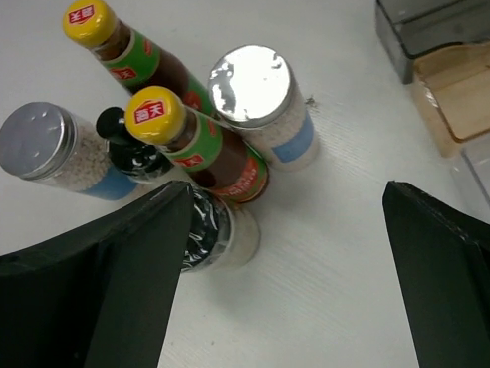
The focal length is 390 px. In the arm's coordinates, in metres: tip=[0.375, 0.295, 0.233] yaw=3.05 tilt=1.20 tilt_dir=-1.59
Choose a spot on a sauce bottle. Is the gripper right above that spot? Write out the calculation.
Sauce bottle: pixel (213, 154)
Spot straight below the gripper: (333, 238)
Offset right in the picture ~ -0.070 m
Offset up in the picture ~ 0.047 m
Picture right, in the arm's axes = (cos(yaw), sin(yaw)) = (cos(3.05), sin(3.05)) = (-0.996, 0.091)
Picture up, in the arm's axes = (-sin(yaw), cos(yaw)) = (-0.091, -0.996)
Move = offset right * picture right + offset up * picture up = -0.070 * (-0.996, 0.091) + 0.047 * (-0.091, -0.996) = (0.065, -0.053) m
Goal = tip + move = (0.375, 0.295) + (0.065, -0.053) = (0.440, 0.242) m
Distance to move = sqrt(0.065**2 + (-0.053)**2) = 0.084 m
Lined up (within 0.02 m)? 0.084 >= 0.02, so no
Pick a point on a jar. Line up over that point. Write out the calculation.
Jar: pixel (253, 87)
Spot straight below the gripper: (333, 238)
Offset right in the picture ~ -0.038 m
Offset up in the picture ~ 0.085 m
Picture right, in the arm's axes = (cos(yaw), sin(yaw)) = (cos(3.05), sin(3.05)) = (-0.996, 0.091)
Picture up, in the arm's axes = (-sin(yaw), cos(yaw)) = (-0.091, -0.996)
Move = offset right * picture right + offset up * picture up = -0.038 * (-0.996, 0.091) + 0.085 * (-0.091, -0.996) = (0.030, -0.088) m
Goal = tip + move = (0.375, 0.295) + (0.030, -0.088) = (0.405, 0.207) m
Distance to move = sqrt(0.030**2 + (-0.088)**2) = 0.093 m
Already lined up (within 0.02 m)? 0.093 >= 0.02, so no
